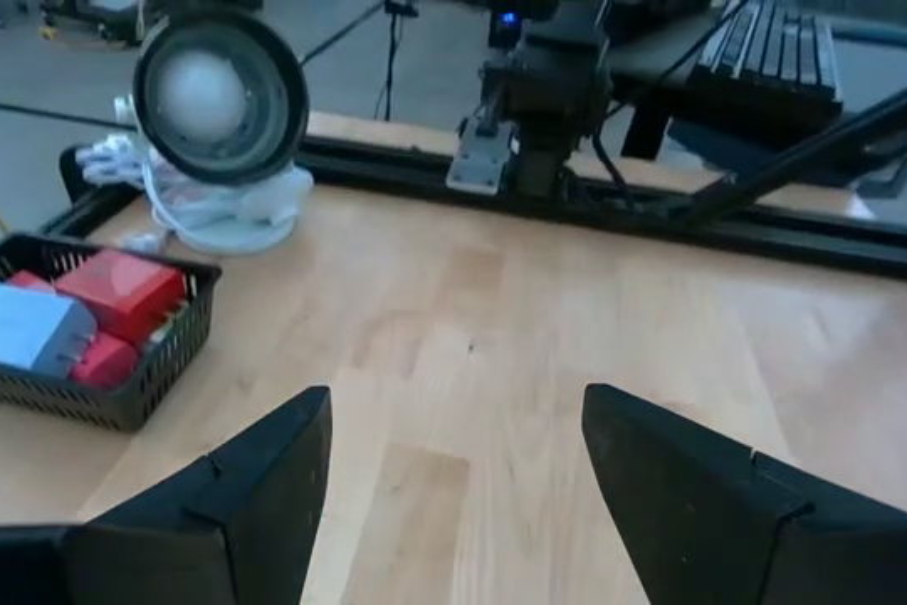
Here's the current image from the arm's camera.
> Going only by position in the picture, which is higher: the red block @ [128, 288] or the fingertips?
the red block @ [128, 288]
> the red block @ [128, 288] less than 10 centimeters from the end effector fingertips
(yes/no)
no
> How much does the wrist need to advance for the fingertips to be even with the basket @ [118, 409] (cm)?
15.3 centimeters
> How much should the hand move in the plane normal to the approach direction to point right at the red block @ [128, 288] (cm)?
17.1 centimeters left; 4.1 centimeters down
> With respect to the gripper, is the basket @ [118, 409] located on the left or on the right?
left
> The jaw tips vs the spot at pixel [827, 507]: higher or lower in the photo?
higher
